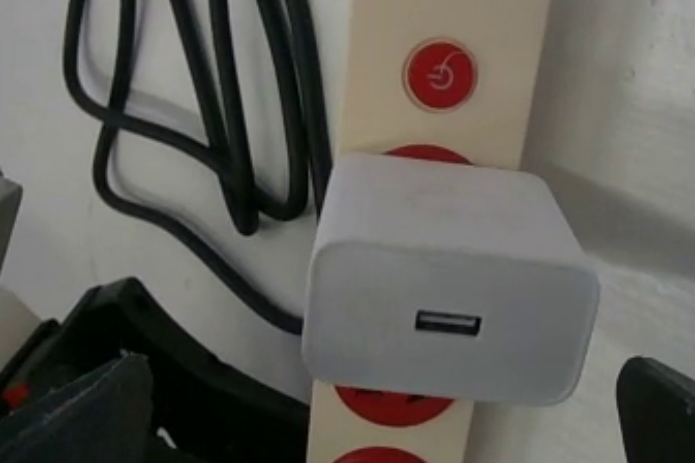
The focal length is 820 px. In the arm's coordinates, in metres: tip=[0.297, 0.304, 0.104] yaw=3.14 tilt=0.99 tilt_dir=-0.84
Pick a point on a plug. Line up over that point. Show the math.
Plug: pixel (451, 288)
Where the gripper would land: (383, 377)
Gap right in the picture ~ 0.012 m
Gap up in the picture ~ 0.018 m
Picture right, in the arm's axes = (cos(yaw), sin(yaw)) = (cos(3.14), sin(3.14)) = (-1.000, 0.002)
Picture up, in the arm's axes = (-sin(yaw), cos(yaw)) = (-0.002, -1.000)
Move = gap right * picture right + gap up * picture up = 0.012 * (-1.000, 0.002) + 0.018 * (-0.002, -1.000) = (-0.012, -0.018) m
Target = tip + move = (0.297, 0.304) + (-0.012, -0.018) = (0.285, 0.286) m
Length of the move = sqrt((-0.012)**2 + (-0.018)**2) = 0.022 m
Lined up already (within 0.02 m)? 0.022 >= 0.02, so no
